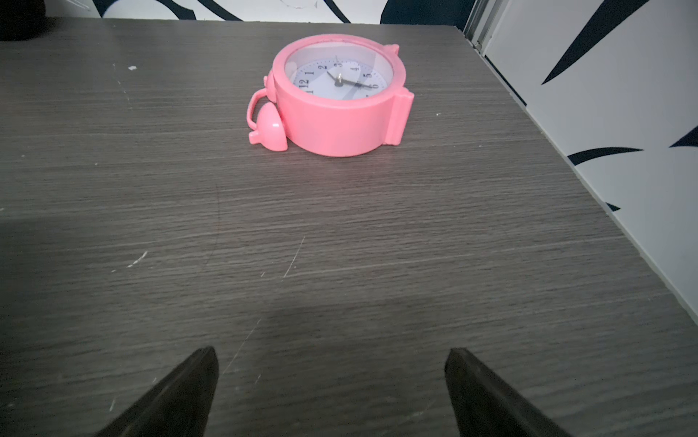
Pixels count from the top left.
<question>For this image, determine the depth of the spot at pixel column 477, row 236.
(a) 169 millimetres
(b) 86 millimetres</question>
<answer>(a)</answer>
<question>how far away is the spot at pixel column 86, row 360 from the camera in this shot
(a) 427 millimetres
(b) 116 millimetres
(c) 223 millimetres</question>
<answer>(b)</answer>
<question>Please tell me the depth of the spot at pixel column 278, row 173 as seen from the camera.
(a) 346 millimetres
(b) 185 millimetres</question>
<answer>(b)</answer>
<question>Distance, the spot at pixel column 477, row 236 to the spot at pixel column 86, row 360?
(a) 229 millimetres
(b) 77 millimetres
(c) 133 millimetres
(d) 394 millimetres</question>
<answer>(a)</answer>
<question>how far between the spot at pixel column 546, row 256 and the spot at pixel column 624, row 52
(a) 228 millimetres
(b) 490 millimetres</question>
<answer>(a)</answer>
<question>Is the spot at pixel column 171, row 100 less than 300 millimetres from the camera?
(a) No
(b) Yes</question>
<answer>(b)</answer>
